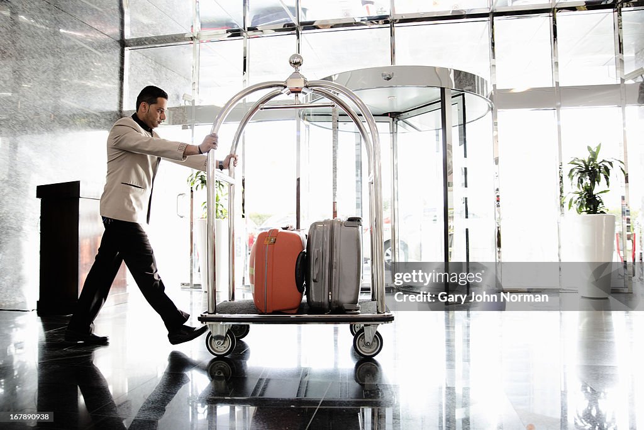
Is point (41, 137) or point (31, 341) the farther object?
point (41, 137)

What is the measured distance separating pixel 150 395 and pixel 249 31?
5909mm

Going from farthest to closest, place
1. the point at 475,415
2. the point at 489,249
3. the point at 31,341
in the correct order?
the point at 489,249
the point at 31,341
the point at 475,415

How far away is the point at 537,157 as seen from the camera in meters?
6.06

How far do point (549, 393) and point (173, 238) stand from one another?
19.8ft

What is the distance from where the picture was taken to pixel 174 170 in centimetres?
699

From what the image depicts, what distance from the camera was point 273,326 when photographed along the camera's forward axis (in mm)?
3352

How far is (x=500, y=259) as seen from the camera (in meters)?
5.82

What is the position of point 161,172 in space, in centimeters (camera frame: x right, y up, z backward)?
(-237, 63, -695)

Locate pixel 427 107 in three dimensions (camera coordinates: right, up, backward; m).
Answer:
(1.13, 1.14, -5.04)

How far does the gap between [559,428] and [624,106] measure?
5.78 meters

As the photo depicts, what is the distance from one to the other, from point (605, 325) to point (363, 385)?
92.1 inches

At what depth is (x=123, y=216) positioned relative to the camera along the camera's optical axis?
270cm

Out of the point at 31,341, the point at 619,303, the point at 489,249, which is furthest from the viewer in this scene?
the point at 489,249

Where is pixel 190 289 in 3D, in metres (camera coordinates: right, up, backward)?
(-1.81, -1.02, -6.50)

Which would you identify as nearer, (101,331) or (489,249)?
(101,331)

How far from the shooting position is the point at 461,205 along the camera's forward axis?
518 centimetres

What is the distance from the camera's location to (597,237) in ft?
16.8

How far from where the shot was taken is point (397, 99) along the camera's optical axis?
16.3 ft

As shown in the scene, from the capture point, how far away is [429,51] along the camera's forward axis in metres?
6.43

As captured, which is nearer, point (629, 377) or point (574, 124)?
point (629, 377)

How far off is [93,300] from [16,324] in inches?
49.5

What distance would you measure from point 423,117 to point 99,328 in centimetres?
372
